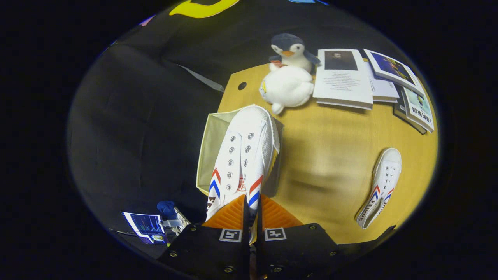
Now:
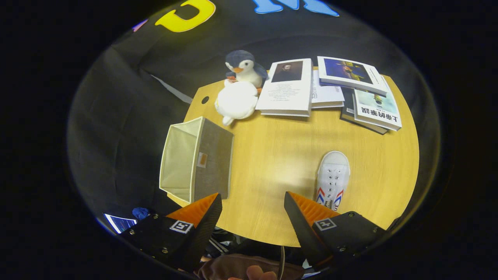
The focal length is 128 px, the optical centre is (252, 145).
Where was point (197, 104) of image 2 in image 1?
[233, 91]
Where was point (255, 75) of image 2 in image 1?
[305, 60]
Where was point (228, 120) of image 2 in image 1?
[278, 108]
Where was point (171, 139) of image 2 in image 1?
[210, 129]
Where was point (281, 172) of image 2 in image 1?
[339, 169]
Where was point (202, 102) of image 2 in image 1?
[239, 88]
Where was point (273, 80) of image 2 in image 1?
[326, 67]
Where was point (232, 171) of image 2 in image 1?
[283, 166]
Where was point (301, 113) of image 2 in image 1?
[364, 106]
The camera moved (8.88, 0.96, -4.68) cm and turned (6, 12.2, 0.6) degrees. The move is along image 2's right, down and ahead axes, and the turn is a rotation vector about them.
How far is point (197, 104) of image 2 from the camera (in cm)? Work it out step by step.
Match in image 1: (233, 91)
Lens distortion: too large to triangulate
Depth by eye ≈ 71.1 cm
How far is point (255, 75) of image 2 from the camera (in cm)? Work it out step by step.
Match in image 1: (305, 60)
Lens distortion: too large to triangulate
Depth by eye ≈ 40.6 cm
